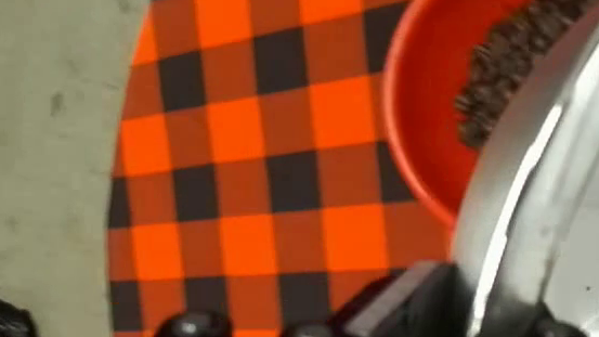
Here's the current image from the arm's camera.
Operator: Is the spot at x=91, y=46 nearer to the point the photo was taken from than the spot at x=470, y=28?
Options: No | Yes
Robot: No
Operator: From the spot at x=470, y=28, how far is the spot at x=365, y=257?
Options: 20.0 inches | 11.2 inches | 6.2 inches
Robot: 6.2 inches
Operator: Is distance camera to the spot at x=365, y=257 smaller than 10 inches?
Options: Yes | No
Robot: No
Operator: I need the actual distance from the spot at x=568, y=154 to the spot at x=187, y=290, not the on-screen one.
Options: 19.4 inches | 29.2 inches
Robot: 19.4 inches
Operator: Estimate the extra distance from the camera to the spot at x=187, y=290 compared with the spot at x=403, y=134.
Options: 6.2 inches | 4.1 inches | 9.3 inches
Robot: 6.2 inches
